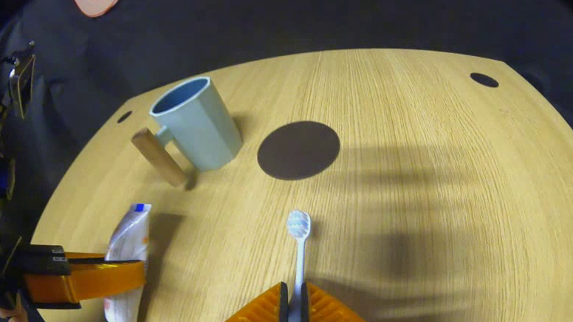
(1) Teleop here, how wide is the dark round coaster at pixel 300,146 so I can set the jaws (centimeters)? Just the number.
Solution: 8.8
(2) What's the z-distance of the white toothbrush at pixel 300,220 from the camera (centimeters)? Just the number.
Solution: 17.3
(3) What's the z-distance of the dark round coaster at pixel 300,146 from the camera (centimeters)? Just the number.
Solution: 24.1
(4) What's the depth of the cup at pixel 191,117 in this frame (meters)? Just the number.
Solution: 0.199
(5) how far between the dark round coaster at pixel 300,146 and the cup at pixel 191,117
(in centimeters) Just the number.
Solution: 11.5
